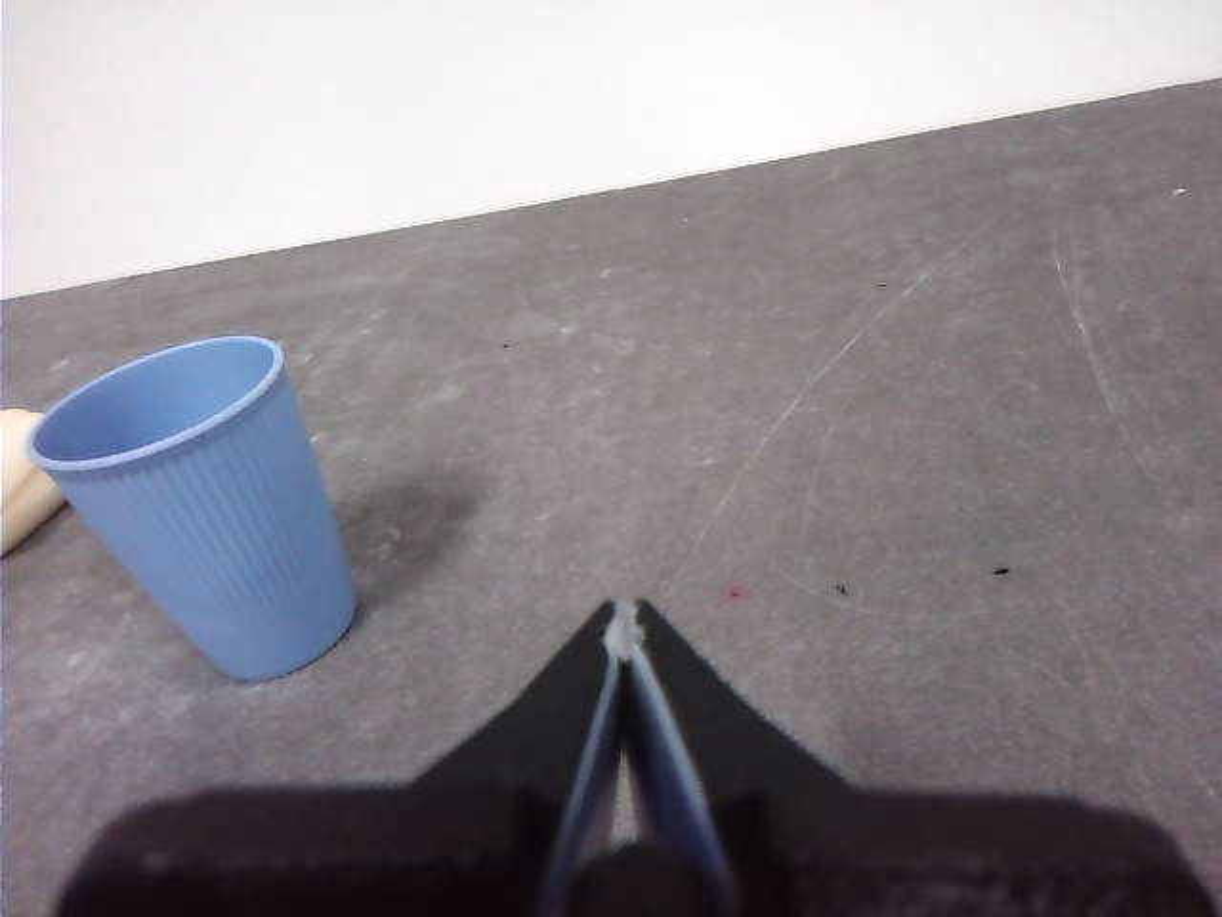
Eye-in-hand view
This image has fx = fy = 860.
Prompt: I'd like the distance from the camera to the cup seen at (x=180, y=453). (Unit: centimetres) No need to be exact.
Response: 25 centimetres.

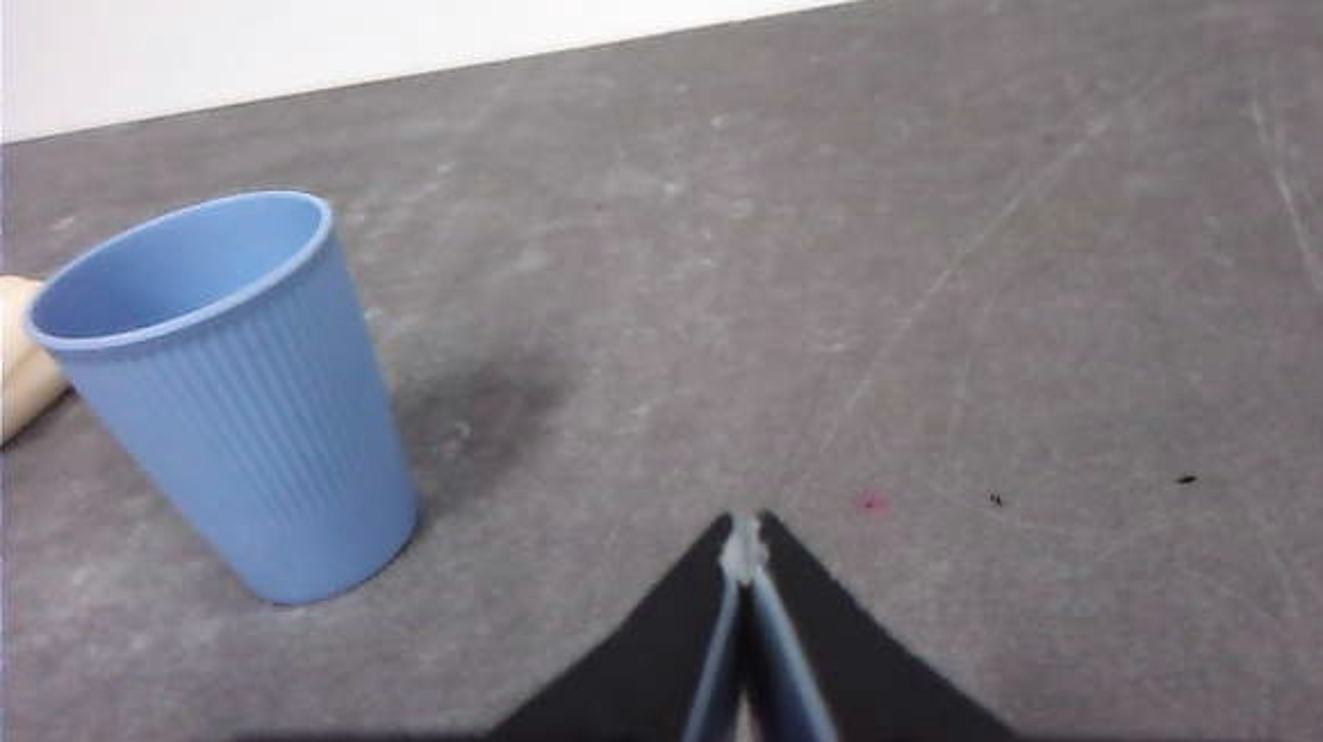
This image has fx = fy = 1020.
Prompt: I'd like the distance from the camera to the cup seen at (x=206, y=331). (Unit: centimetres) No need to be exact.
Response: 25 centimetres.

